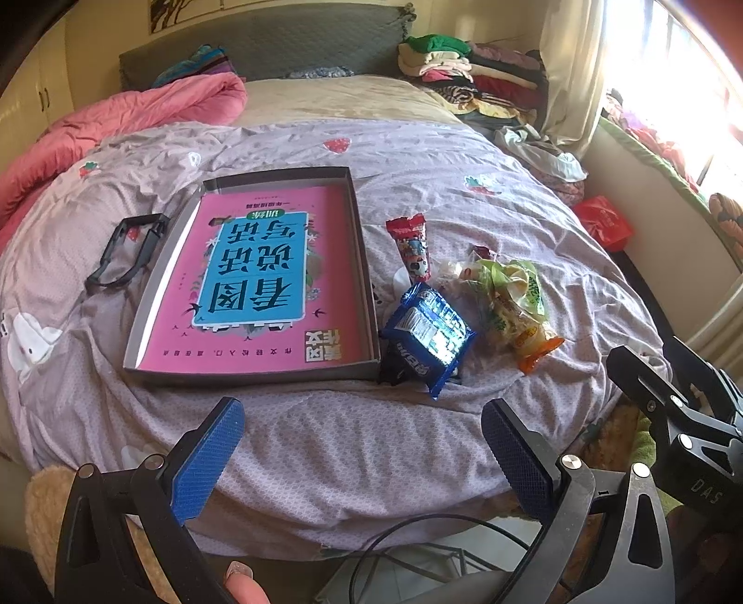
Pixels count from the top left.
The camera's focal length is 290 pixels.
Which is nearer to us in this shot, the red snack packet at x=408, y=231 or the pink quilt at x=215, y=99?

the red snack packet

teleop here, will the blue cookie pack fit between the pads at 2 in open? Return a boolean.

false

